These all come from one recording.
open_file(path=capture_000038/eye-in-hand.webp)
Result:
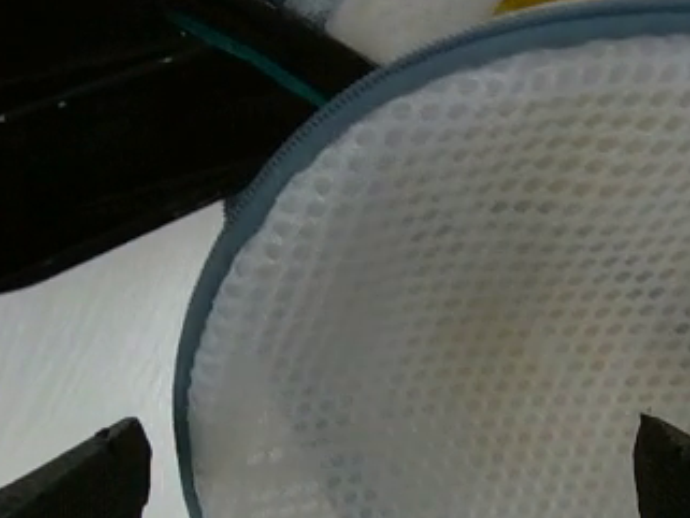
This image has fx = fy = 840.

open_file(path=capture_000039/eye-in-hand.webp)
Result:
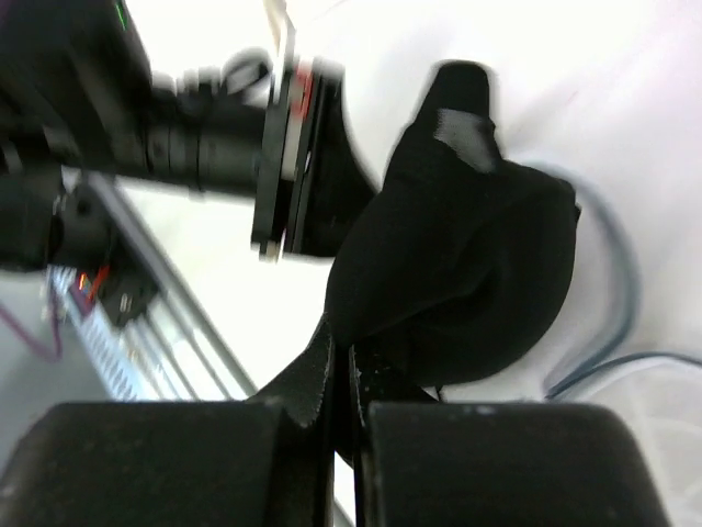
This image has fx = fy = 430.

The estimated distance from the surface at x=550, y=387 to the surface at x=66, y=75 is 30.8 cm.
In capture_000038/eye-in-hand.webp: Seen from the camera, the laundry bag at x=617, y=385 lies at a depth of 14.8 cm.
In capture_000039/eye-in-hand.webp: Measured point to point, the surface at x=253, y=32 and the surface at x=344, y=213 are 31.1 cm apart.
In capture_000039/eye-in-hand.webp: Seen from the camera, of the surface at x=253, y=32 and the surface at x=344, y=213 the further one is the surface at x=253, y=32.
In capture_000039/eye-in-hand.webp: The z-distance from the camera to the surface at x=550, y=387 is 28.3 cm.
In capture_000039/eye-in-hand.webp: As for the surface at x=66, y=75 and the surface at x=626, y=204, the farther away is the surface at x=626, y=204.
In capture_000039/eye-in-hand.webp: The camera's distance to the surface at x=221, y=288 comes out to 40.8 cm.
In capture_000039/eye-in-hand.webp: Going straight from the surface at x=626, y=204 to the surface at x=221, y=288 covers 33.6 cm.
